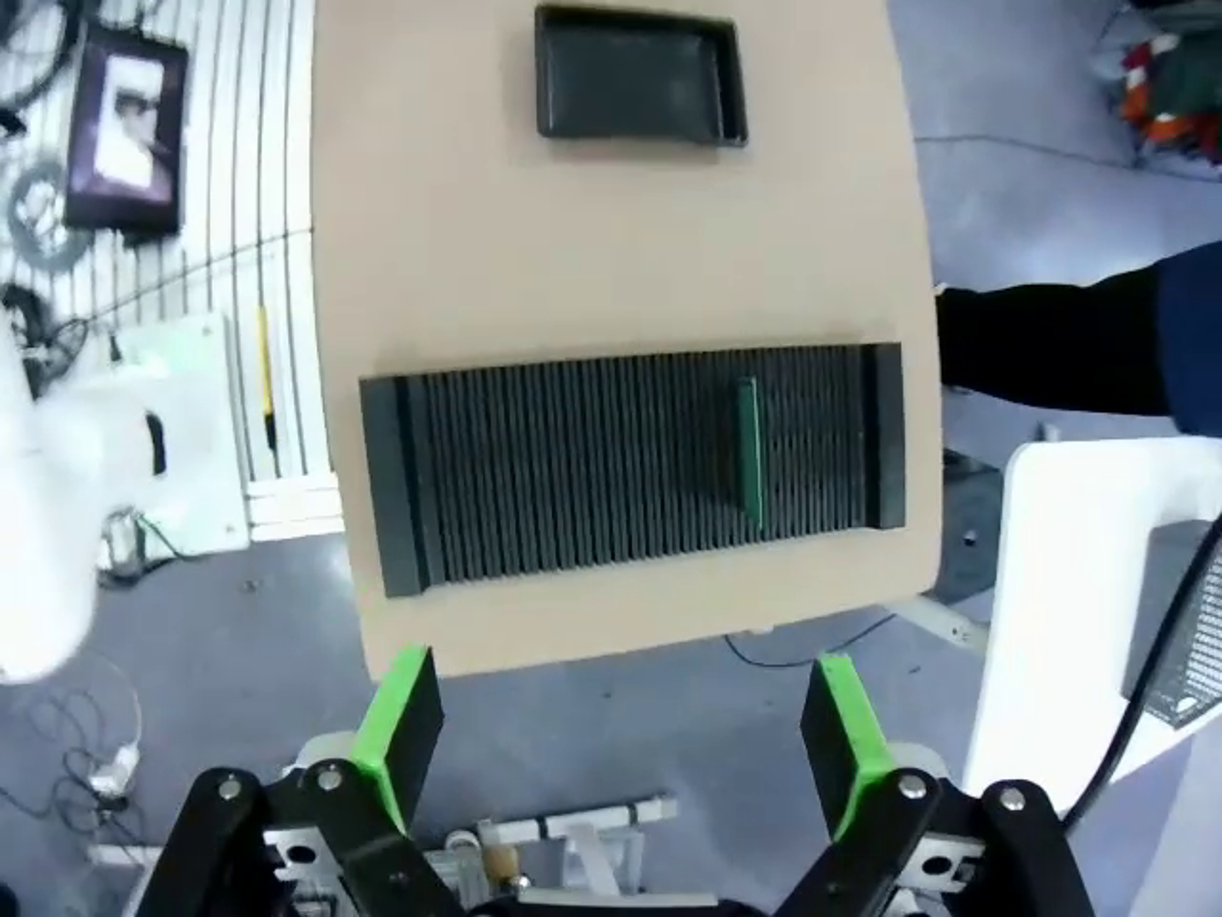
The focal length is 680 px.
The span of the rack at <573, 480> from edge to edge is 17.5 cm.
The range from the camera to the rack at <573, 480> is 56.7 cm.
